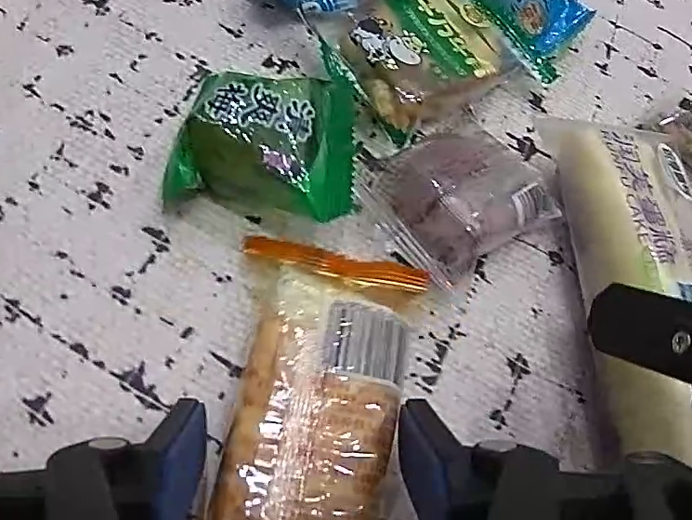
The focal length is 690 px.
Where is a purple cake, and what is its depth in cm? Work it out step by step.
Pixel: (464, 196)
Edges: (434, 134), (507, 242)
Span in pixels = √((507 - 434)² + (242 - 134)²) = 130 px
True span ≈ 3.9 cm
Depth = focal length · true span / span in pixels = 690 · 3.9 / 130 = 20.7 cm
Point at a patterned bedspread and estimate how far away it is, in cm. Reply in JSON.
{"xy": [89, 75], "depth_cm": 20.8}
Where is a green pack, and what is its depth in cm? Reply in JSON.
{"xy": [266, 153], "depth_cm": 17.7}
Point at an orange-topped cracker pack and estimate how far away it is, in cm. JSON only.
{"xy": [311, 428], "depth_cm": 13.9}
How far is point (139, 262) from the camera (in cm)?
18.6
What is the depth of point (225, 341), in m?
0.179
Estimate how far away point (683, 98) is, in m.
0.236
